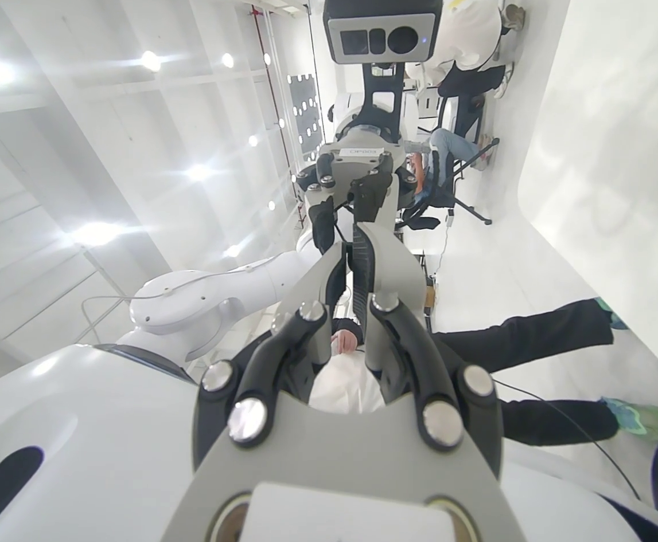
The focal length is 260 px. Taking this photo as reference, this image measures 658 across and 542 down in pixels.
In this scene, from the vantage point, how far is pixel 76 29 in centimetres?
311.6

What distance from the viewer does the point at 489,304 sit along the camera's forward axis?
2302 millimetres

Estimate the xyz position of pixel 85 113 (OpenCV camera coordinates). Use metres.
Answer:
(-3.123, -2.061, 3.312)

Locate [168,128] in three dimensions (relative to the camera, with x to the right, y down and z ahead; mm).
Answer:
(-2547, -2320, 4041)

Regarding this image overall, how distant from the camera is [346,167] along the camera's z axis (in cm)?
18.1

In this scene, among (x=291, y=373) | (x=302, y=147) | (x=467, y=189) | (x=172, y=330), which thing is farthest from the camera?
(x=302, y=147)

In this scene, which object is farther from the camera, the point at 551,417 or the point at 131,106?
the point at 131,106

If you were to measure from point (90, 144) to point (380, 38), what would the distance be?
15.637 feet

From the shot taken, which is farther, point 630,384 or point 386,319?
point 630,384

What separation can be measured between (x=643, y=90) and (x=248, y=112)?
6.207m

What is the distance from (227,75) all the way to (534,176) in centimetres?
607.4

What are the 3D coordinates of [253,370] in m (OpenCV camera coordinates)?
(-0.020, 0.026, 0.074)

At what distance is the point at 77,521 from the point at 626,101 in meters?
0.548

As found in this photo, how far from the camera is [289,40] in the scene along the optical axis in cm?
511.8

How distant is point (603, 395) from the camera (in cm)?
109.5

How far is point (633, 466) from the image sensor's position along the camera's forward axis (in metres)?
0.915

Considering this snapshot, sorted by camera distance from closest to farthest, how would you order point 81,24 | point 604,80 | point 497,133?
point 604,80, point 497,133, point 81,24

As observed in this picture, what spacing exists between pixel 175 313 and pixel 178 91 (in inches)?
203.80

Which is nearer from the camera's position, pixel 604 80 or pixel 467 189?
pixel 604 80

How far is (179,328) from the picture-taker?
1.394ft

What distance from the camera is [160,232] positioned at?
4.202 metres

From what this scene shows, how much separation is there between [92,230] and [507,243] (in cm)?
503.9

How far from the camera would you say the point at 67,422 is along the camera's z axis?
246 mm
